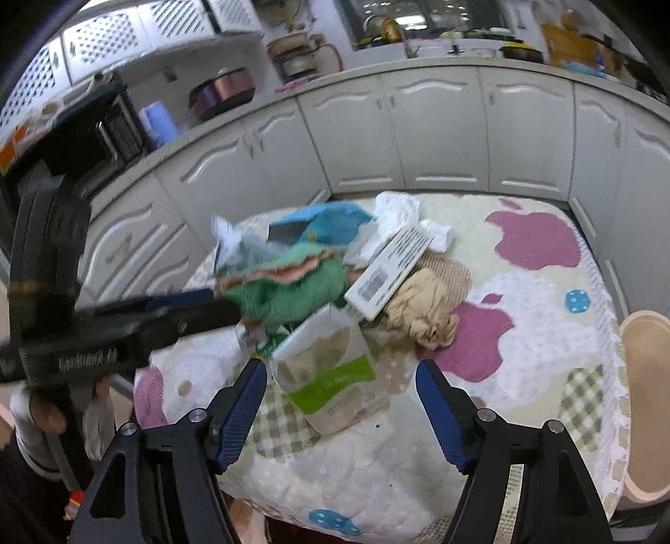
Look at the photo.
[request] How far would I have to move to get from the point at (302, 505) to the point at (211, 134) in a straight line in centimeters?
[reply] 101.2 centimetres
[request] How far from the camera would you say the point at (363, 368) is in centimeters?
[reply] 15.1 centimetres
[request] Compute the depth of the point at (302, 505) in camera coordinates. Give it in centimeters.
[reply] 13.8 centimetres
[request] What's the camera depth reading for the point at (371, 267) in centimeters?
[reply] 19.3 centimetres
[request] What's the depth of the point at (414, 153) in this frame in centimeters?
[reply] 109.2 centimetres
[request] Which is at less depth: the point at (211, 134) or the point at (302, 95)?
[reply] the point at (211, 134)
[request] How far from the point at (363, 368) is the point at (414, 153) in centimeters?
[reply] 126.0 centimetres
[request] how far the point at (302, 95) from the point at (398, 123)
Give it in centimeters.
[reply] 51.1 centimetres
